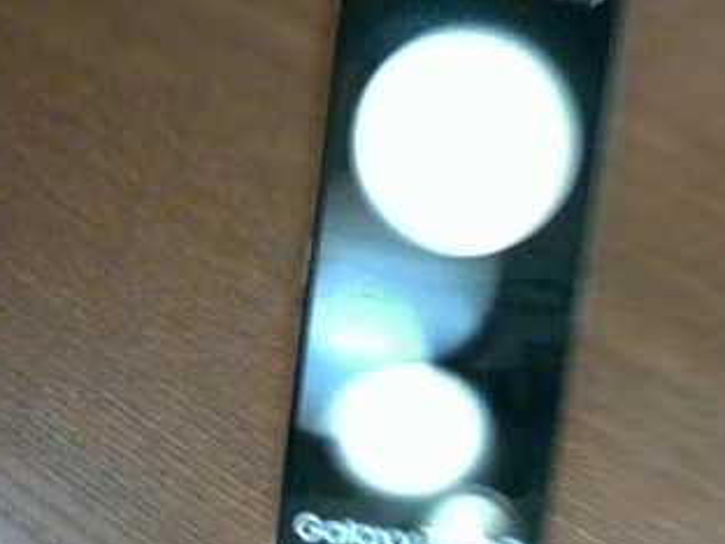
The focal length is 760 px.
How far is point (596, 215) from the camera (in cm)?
21.1
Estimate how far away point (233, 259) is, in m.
0.208
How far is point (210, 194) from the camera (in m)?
0.206
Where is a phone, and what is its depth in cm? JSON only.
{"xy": [475, 33], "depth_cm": 20.1}
